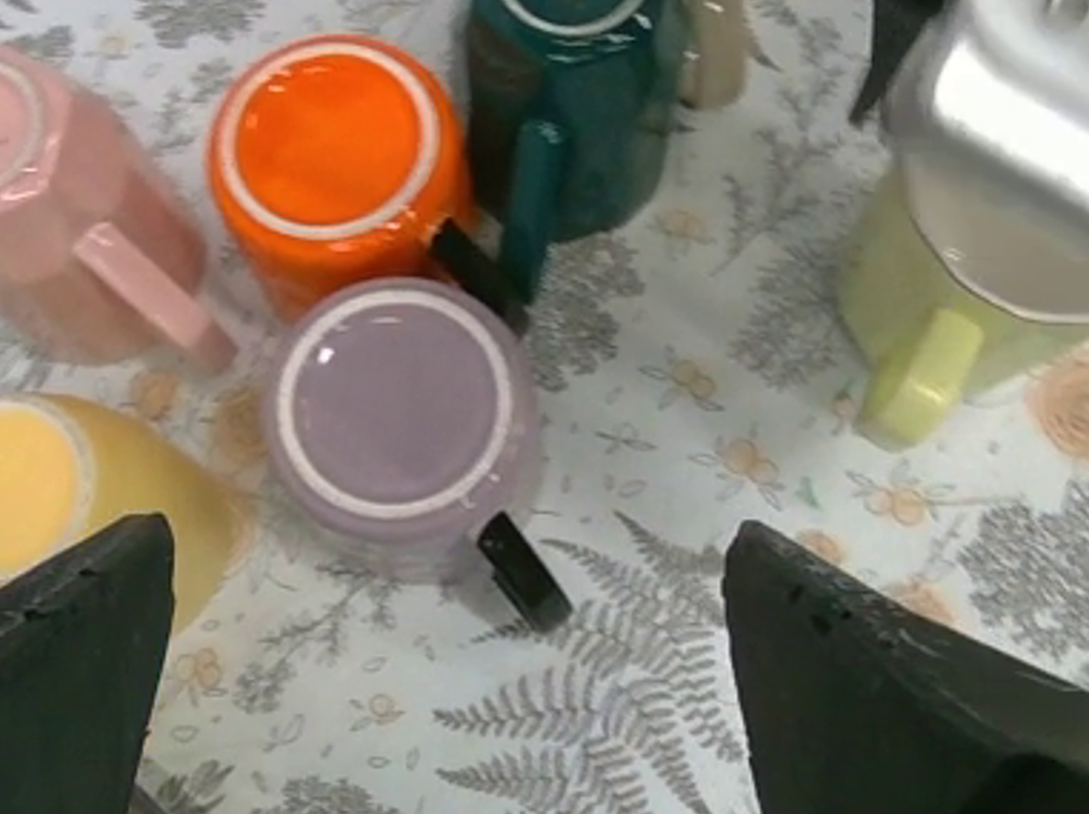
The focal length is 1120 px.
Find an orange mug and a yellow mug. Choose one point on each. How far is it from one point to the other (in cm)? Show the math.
Orange mug: at (341, 178), depth ~ 35.3 cm
Yellow mug: at (24, 478), depth ~ 31.4 cm
Offset in the image plane ~ 12.6 cm
Depth offset = 35.3 - 31.4 = 3.9 cm
Distance = sqrt(offset in the image plane**2 + depth offset**2) = sqrt(12.6**2 + 3.9**2) = 13.2 cm
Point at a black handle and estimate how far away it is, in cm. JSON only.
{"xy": [518, 566], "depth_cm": 33.5}
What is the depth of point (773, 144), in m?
0.436
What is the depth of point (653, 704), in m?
0.385
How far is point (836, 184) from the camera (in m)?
0.430
